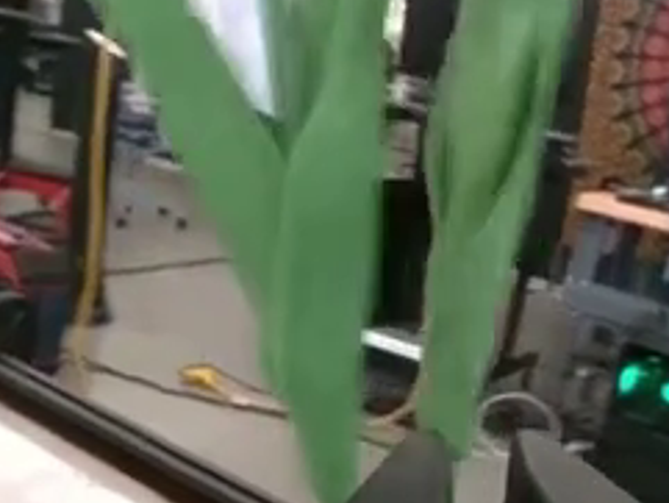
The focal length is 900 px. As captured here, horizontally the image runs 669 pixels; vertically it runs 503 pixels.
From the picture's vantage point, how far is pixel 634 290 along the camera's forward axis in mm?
3111

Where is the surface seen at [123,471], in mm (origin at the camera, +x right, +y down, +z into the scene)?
(-116, 122, 497)

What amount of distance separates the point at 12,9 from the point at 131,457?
4.49 m

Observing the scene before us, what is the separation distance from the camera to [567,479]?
86 mm

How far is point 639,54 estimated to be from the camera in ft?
11.17

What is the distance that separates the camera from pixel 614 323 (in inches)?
117.97

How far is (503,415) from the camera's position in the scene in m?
3.23

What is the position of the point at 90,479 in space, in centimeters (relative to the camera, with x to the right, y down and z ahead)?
(-13.1, 12.3, 48.4)

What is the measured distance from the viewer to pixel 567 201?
3.38 m

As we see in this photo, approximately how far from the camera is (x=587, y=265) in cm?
320.7

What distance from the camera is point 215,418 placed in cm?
283.8

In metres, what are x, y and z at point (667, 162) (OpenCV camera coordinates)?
(1.248, -0.329, 3.301)

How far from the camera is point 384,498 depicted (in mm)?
82
